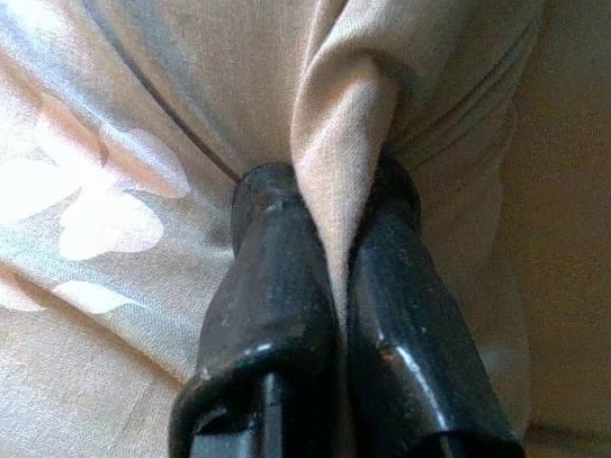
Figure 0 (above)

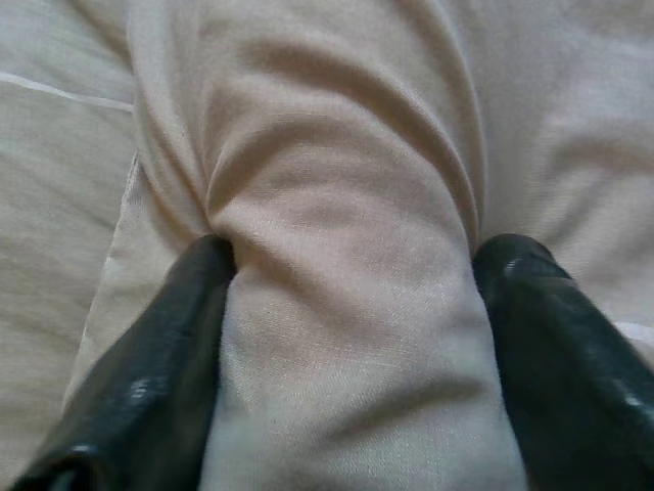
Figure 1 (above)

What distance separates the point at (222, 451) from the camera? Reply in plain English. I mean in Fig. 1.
The distance from the camera to the point at (222, 451) is 6.4 centimeters.
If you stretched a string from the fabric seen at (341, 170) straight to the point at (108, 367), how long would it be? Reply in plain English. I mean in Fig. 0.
The distance from the fabric seen at (341, 170) to the point at (108, 367) is 6.3 centimeters.
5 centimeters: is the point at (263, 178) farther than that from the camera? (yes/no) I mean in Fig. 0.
yes
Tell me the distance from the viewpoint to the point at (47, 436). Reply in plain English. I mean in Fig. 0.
Along the camera's viewing axis, the point at (47, 436) is 8.7 centimeters out.
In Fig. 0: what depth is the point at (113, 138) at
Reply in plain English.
From the look of it, the point at (113, 138) is 9.1 centimeters from the camera.
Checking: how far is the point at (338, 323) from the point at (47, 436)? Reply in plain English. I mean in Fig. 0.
Measured in 3D, the distance from the point at (338, 323) to the point at (47, 436) is 6.6 centimeters.
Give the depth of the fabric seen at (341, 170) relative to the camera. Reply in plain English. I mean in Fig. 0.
The camera's distance to the fabric seen at (341, 170) comes out to 6.3 centimeters.
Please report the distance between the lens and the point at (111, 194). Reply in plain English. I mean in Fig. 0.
Looking through the camera, the point at (111, 194) is about 9.3 centimeters away.
